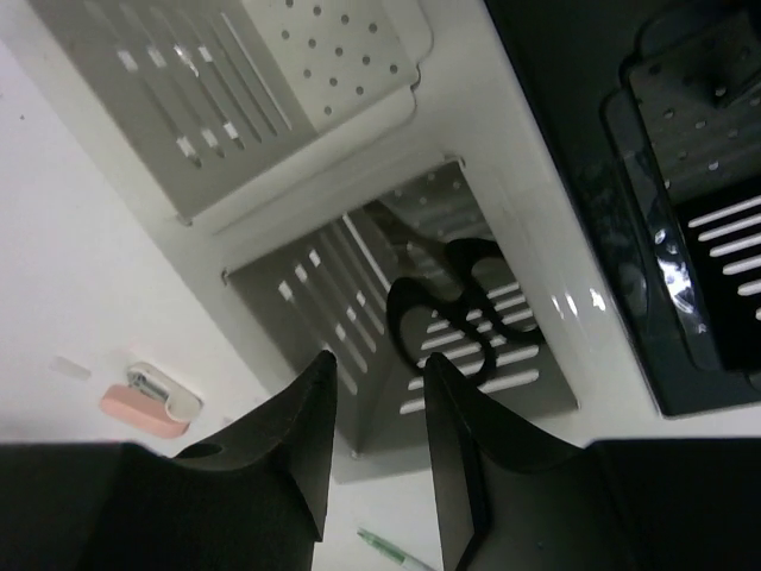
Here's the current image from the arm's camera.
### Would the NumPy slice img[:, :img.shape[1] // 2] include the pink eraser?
Yes

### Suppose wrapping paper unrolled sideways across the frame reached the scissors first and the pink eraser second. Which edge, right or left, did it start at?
Right

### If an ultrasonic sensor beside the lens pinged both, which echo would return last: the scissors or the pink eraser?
The pink eraser

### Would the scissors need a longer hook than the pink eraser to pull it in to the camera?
No

